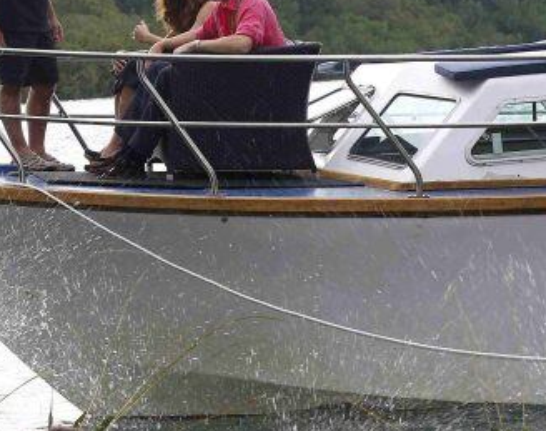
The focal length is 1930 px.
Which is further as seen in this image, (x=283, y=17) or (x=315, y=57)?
(x=283, y=17)

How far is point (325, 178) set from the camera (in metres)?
12.1

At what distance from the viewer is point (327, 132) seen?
13.4 m

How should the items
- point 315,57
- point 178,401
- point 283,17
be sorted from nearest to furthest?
point 315,57 < point 178,401 < point 283,17

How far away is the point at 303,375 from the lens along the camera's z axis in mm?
11858

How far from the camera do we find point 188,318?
1171 centimetres

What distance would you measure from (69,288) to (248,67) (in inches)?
71.4

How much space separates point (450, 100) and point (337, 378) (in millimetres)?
1879

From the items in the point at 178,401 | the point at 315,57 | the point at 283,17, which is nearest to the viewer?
the point at 315,57

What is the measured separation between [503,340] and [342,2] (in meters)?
56.8

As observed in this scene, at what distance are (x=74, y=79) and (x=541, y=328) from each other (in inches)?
1173

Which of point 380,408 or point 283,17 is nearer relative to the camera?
point 380,408

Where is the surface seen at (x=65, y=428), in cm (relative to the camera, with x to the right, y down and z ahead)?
(-76, 78, 701)

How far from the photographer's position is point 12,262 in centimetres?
1166

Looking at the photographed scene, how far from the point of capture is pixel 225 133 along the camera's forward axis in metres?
11.5

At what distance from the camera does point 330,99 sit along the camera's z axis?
1417 centimetres

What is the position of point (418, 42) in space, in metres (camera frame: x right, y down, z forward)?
(5.02, -5.97, 67.50)

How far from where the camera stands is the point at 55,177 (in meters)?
11.8

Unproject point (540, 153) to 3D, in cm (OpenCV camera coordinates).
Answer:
(161, -37, 1180)

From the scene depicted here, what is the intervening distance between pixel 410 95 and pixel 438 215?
1.49 m

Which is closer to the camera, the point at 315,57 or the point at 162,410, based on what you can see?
the point at 315,57

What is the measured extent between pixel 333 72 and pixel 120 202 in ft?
15.4

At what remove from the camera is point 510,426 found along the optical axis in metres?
12.2
